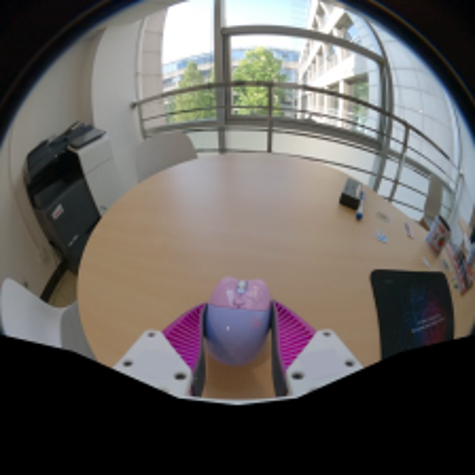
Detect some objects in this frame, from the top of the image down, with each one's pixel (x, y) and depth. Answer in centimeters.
white chair: [166, 149]; 90.9 cm
black box: [350, 194]; 36.9 cm

